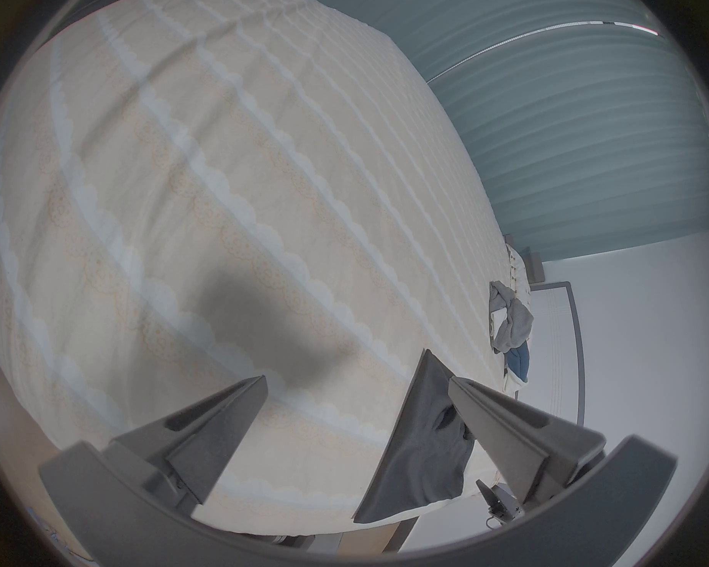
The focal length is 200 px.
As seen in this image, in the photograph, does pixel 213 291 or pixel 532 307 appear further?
pixel 532 307

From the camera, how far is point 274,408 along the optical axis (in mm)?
115

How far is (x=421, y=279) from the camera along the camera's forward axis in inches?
10.48

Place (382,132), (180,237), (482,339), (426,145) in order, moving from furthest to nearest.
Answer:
(482,339) > (426,145) > (382,132) > (180,237)

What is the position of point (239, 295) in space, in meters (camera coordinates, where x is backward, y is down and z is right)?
(-0.115, 0.008, -0.073)

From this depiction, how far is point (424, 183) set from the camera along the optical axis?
0.332 meters

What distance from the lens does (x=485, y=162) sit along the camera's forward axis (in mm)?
1071

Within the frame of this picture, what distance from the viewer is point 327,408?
14.3 cm

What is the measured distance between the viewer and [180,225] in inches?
3.70

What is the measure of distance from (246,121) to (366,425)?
0.970 ft

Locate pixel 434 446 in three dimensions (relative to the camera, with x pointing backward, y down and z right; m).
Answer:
(-0.223, 0.236, 0.116)

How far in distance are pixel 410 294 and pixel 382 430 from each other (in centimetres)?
16.0

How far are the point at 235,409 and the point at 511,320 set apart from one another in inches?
27.40

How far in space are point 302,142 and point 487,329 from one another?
612 mm

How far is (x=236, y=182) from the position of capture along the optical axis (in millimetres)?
120

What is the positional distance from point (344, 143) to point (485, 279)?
1.851 ft

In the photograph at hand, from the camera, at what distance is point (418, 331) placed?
9.65 inches

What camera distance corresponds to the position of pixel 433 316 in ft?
0.913

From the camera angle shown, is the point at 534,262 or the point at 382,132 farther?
the point at 534,262

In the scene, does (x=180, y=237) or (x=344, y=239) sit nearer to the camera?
(x=180, y=237)

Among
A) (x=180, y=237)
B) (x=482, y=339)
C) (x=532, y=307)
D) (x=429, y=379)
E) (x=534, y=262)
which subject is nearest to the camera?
(x=180, y=237)

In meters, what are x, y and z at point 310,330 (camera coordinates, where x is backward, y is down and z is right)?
(-0.146, 0.036, -0.034)

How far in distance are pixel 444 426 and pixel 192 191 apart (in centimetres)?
39.4
